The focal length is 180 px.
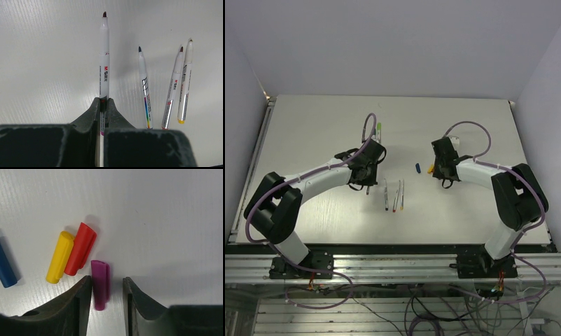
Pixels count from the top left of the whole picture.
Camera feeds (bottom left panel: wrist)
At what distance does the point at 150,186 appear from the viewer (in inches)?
5.28

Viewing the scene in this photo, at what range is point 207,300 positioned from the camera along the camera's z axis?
15.1cm

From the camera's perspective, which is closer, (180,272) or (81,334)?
(81,334)

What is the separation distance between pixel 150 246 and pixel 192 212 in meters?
0.040

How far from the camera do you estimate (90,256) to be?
14.7 centimetres

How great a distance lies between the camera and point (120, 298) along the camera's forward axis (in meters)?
0.154

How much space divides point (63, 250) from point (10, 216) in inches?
2.01

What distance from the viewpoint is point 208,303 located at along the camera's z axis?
152mm

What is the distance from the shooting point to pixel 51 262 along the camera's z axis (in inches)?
5.60

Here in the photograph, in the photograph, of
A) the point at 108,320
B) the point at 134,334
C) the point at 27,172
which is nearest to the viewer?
the point at 134,334

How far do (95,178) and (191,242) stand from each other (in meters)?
0.088

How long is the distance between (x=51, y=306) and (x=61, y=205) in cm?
8.3

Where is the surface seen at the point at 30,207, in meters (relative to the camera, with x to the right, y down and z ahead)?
(-0.063, -0.035, 0.141)

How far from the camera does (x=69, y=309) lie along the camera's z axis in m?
0.086

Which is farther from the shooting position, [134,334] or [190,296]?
[190,296]

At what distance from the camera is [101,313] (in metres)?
0.158

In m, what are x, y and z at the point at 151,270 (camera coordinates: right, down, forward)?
(0.033, 0.015, 0.148)

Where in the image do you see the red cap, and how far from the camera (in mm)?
(81, 248), 137 mm

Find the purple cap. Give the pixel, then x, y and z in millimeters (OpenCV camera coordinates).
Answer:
(100, 282), at (-9, 25, 146)
